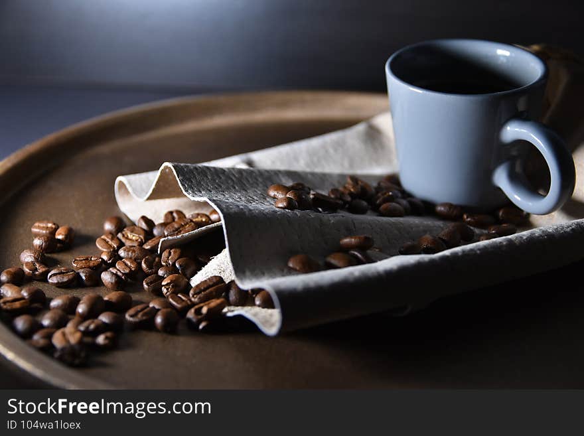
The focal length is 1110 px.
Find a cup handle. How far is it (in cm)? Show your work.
Pixel: (553, 162)
Edge pixels: (523, 119), (548, 213)
Span in the image = sqrt((548 - 523)**2 + (213 - 119)**2) = 97 px
Physical span ~ 3.6 cm
Depth = focal length * physical span / span in the image = 1110 * 3.6 / 97 = 41.2 cm
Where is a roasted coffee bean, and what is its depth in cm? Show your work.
Pixel: (356, 242)
Edge pixels: (339, 243), (373, 241)
Span in the image = sqrt((373 - 339)**2 + (243 - 241)**2) = 34 px
Physical span ~ 1.2 cm
Depth = focal length * physical span / span in the image = 1110 * 1.2 / 34 = 39.2 cm
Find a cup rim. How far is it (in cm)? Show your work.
Pixel: (483, 95)
Edge pixels: (385, 66), (547, 71)
Span in the image = sqrt((547 - 385)**2 + (71 - 66)**2) = 162 px
Physical span ~ 6.3 cm
Depth = focal length * physical span / span in the image = 1110 * 6.3 / 162 = 43.2 cm
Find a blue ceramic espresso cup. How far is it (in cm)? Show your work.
Pixel: (473, 125)
Edge pixels: (400, 50), (555, 209)
Span in the image = sqrt((555 - 400)**2 + (209 - 50)**2) = 222 px
Physical span ~ 8.7 cm
Depth = focal length * physical span / span in the image = 1110 * 8.7 / 222 = 43.5 cm
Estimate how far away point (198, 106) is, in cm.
54.3
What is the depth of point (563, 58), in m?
0.486
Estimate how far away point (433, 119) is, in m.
0.430
